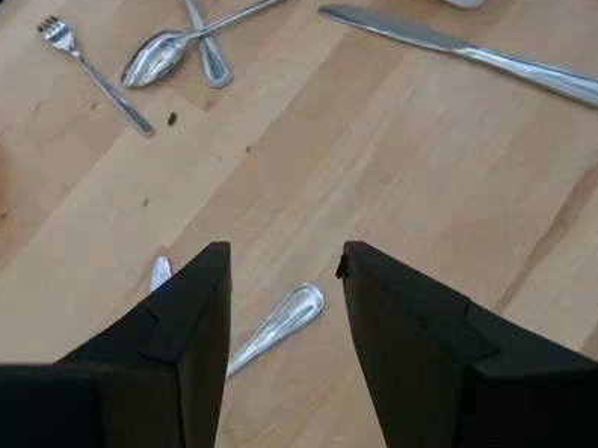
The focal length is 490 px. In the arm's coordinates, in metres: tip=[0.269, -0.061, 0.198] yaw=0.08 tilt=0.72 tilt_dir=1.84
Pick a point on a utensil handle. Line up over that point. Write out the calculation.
Utensil handle: pixel (277, 325)
Where the gripper would land: (311, 328)
Offset right in the image ~ -0.021 m
Offset up in the image ~ 0.002 m
Image right, in the arm's axes = (cos(yaw), sin(yaw)) = (cos(0.08), sin(0.08)) = (0.997, 0.080)
Image up, in the arm's axes = (-sin(yaw), cos(yaw)) = (-0.080, 0.997)
Move = offset right * image right + offset up * image up = -0.021 * (0.997, 0.080) + 0.002 * (-0.080, 0.997) = (-0.021, 0.000) m
Target = tip + move = (0.269, -0.061) + (-0.021, 0.000) = (0.248, -0.061) m
Distance to move = sqrt((-0.021)**2 + 0.000**2) = 0.021 m
Lined up to begin with (within 0.02 m)? 0.021 >= 0.02, so no
